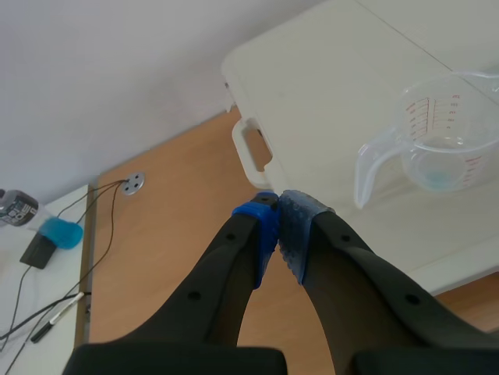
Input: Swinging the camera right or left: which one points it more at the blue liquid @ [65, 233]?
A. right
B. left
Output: B
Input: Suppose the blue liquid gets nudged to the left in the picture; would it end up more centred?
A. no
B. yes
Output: A
